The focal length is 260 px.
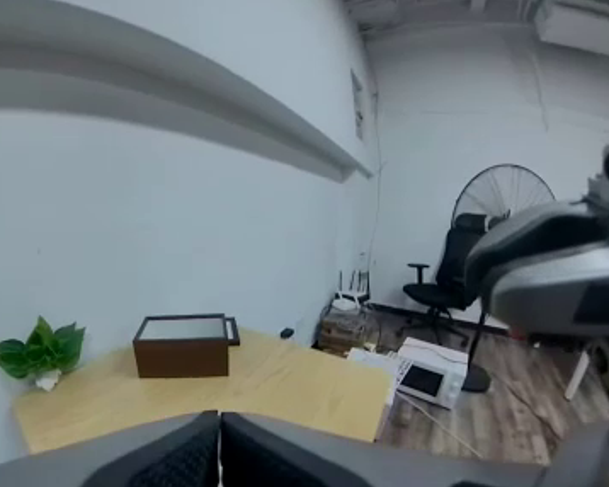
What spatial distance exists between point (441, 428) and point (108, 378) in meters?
1.656

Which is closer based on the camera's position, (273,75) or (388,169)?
(273,75)

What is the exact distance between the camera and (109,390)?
0.362 metres

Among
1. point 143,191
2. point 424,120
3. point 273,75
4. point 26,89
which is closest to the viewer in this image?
point 26,89

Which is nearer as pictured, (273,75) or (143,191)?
(143,191)

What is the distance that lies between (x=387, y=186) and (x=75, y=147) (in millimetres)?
2842

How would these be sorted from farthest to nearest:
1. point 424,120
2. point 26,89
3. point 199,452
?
1. point 424,120
2. point 26,89
3. point 199,452

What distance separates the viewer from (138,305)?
1.915 ft

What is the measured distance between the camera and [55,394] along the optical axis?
0.980 feet

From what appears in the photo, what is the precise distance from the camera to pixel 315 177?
176.7 cm

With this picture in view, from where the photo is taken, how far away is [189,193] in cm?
76.1

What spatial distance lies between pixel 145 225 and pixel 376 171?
270.4 centimetres

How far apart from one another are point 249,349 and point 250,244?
1.838ft

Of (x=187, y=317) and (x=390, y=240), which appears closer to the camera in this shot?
(x=187, y=317)

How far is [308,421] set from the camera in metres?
0.400

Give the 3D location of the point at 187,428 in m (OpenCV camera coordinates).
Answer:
(-0.039, 0.068, 0.072)

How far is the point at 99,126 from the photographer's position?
47.5 centimetres

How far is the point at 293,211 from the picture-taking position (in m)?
1.465

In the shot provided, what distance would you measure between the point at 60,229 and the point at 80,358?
0.324 m

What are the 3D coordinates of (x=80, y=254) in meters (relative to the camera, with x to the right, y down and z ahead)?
(-0.499, 0.007, 0.437)

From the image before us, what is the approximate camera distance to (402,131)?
2814 mm

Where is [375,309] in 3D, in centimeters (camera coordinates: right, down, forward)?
(81.6, 71.4, 293.0)

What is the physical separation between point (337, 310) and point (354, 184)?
4.208ft
